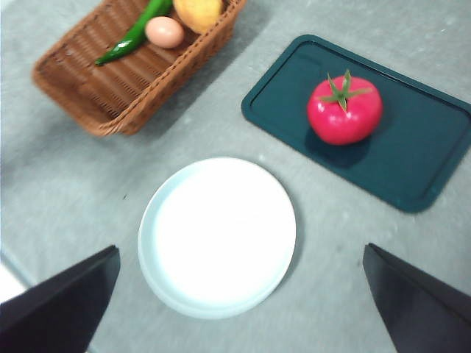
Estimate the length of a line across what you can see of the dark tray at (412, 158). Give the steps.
Real size ≈ 26.8 cm
Opposite edges: (272, 65), (455, 169)
Size in the image = √((455 - 272)² + (169 - 65)²) = 210 px
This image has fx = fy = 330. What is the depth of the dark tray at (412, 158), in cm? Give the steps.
Depth = focal length · real size / size in the image = 330 · 26.8 / 210 = 42.1 cm
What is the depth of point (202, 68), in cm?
50.7
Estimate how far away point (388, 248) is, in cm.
36.5
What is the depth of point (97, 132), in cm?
41.6
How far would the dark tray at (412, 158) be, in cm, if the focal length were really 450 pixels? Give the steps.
Depth = focal length · real size / size in the image = 450 · 26.8 / 210 = 57.4 cm
